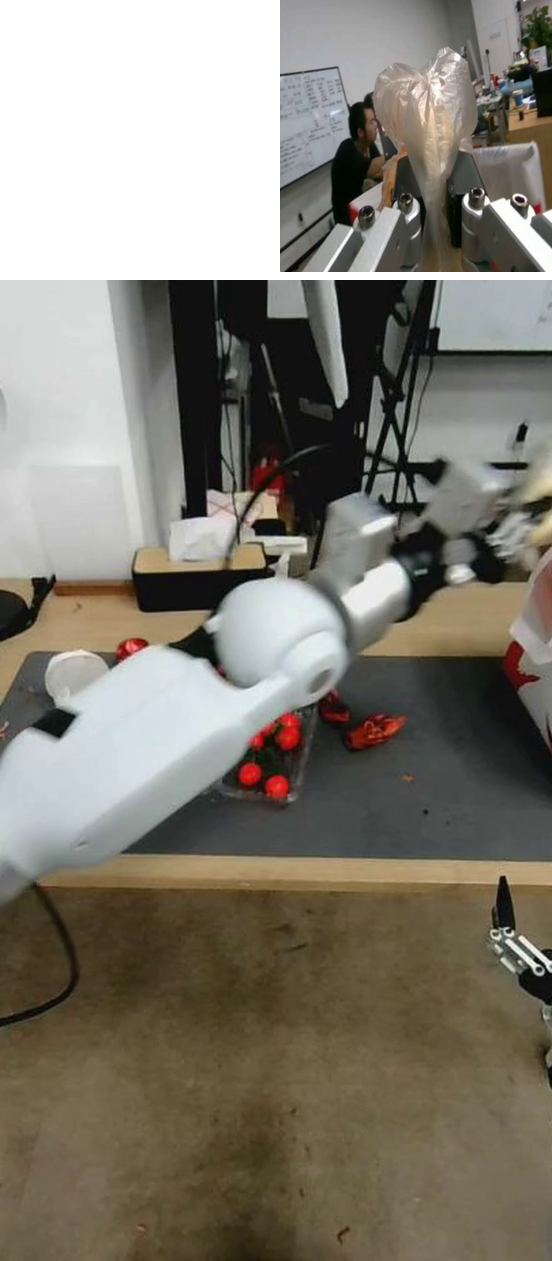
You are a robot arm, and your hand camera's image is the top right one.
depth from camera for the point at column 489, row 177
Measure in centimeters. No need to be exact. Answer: Roughly 43 centimeters from the viewpoint.
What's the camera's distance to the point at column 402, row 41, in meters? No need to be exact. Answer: Roughly 4.45 meters from the viewpoint.
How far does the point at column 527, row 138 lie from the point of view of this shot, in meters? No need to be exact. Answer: Close to 1.38 meters.
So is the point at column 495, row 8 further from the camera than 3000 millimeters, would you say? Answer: yes
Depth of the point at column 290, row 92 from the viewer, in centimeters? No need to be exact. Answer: About 234 centimeters from the camera.
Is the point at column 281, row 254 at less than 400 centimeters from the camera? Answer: yes
